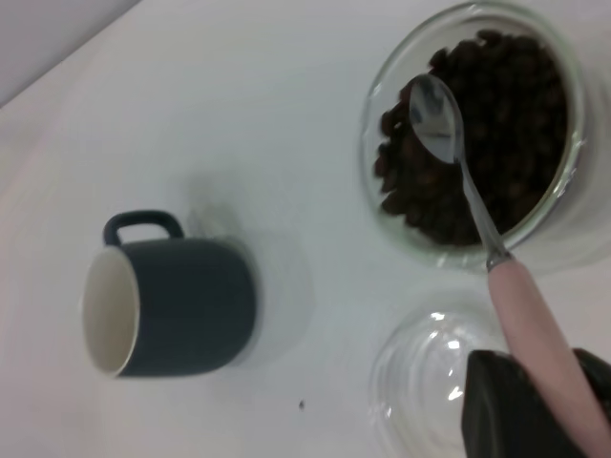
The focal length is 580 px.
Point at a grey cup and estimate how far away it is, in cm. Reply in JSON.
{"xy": [172, 305], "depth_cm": 33.9}
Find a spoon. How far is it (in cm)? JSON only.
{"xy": [449, 135], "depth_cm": 20.5}
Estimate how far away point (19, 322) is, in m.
0.72
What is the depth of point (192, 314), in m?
0.35
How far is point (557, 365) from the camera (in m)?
0.11
